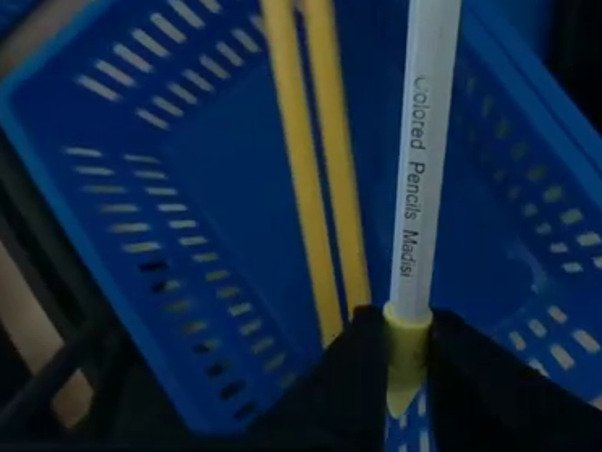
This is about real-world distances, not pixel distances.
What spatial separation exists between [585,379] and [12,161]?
197mm

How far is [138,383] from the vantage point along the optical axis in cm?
18.3

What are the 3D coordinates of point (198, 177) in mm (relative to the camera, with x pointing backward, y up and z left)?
(-199, 18, 37)

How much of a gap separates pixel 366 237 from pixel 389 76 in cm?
5.5

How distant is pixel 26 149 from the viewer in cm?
15.1

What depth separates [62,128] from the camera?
166 millimetres

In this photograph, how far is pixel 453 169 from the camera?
0.559ft

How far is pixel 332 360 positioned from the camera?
78 millimetres

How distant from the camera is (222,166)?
196mm

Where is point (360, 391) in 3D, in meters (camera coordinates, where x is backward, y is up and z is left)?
(-0.068, -0.022, -0.008)

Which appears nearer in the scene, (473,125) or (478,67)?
(478,67)

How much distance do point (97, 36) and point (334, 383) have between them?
12.7 centimetres

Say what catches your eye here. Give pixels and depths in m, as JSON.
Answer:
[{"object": "blue bin", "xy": [152, 191], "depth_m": 0.185}, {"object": "white pencil", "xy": [424, 128], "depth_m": 0.084}]

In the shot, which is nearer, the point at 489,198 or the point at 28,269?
the point at 489,198

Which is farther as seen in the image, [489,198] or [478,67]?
[489,198]

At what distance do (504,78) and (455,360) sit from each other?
0.223 ft

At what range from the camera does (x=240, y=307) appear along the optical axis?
17.9cm

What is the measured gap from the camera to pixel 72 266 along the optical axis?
0.623 feet
